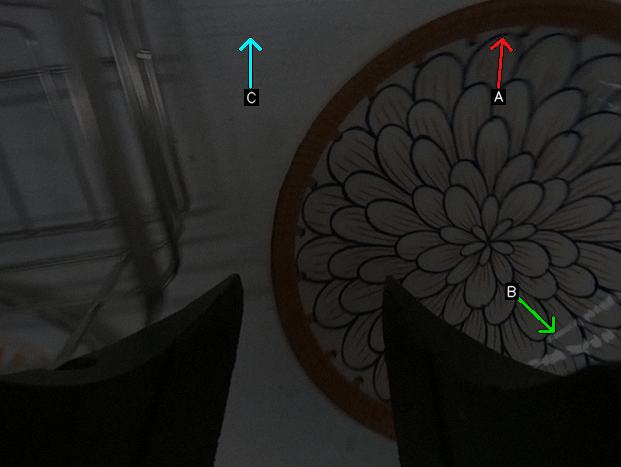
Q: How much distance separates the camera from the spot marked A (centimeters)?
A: Seen from the camera, the spot marked A lies at a depth of 16.9 cm.
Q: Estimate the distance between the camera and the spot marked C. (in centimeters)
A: The spot marked C sits 18.9 cm from the camera.
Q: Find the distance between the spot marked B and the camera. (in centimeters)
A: The distance between the camera and the spot marked B comes out to 22.7 cm.
